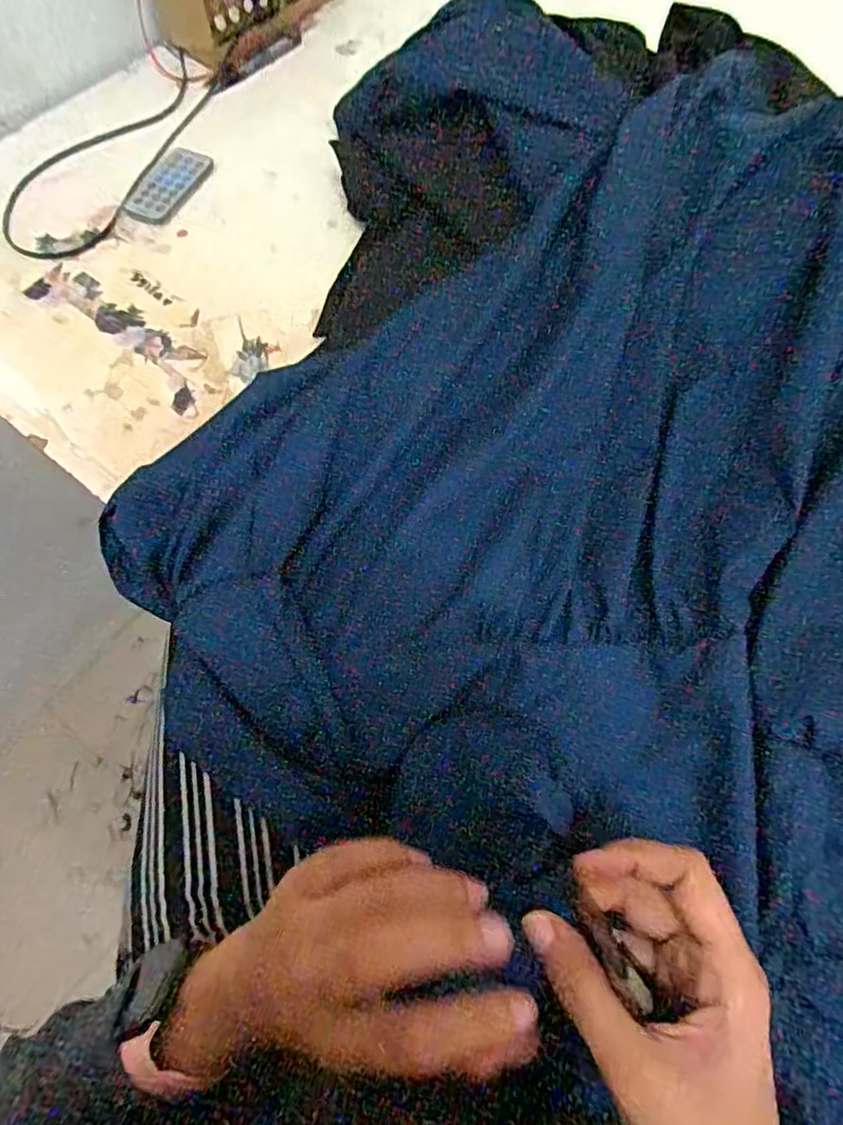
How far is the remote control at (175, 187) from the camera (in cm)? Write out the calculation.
Edges: (198, 153), (137, 221)
Actual span parallel to the image plane ≈ 8.0 cm
Span in the image = √((198 − 137)² + (221 − 153)²) = 91 px
Focal length ≈ 600 px
Distance = focal length × actual span ÷ span in the image = 600 × 8.0 ÷ 91 = 52.7 cm
